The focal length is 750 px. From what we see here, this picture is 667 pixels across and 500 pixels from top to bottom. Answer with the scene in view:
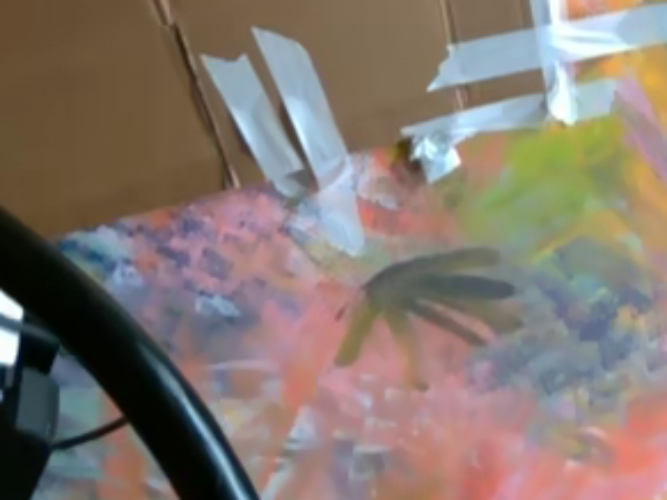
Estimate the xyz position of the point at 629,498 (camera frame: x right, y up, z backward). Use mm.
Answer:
(530, -446, -1319)

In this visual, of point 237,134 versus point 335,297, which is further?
point 335,297

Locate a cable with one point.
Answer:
(154, 430)

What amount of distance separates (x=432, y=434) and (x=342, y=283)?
336 millimetres

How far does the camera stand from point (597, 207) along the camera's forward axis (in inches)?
40.27

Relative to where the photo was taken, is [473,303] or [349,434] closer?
[473,303]

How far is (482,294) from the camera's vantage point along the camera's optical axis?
3.557 feet

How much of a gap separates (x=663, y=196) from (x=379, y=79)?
0.427m

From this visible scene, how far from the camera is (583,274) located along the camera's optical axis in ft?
3.529

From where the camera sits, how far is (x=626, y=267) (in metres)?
1.075

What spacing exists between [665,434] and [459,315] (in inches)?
17.94

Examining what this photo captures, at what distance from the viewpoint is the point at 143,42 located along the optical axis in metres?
0.872

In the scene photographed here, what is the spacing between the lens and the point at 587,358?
1155 mm

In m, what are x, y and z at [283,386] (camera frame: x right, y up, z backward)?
(-0.079, -0.212, -1.148)

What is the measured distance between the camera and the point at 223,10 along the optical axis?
86.1 centimetres

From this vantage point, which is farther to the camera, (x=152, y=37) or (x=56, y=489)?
(x=56, y=489)

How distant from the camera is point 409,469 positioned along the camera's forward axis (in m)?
1.254

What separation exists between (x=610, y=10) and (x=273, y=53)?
1.305 feet
